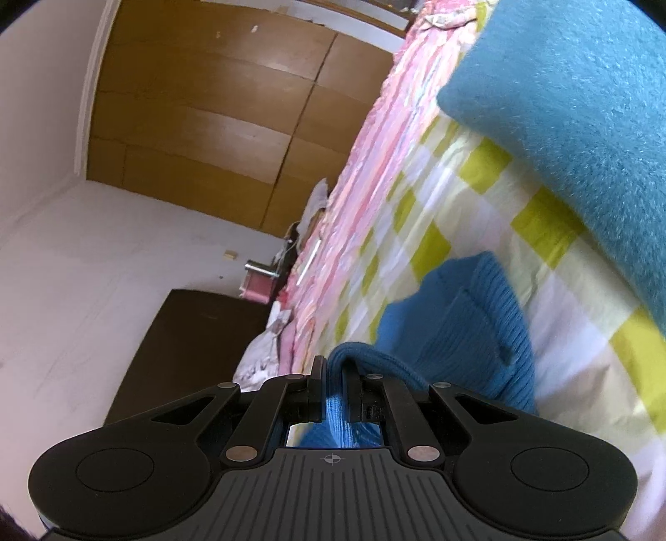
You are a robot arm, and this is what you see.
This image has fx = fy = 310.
[INFO] 3D distance between the point at (216, 410) and the point at (240, 128): 2.304 meters
[INFO] blue knit garment pixel: (458, 328)
[INFO] measured depth of the point at (476, 173): 0.249 meters
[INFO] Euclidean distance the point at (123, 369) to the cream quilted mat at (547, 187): No cream quilted mat in view
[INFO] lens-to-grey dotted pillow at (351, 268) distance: No grey dotted pillow visible
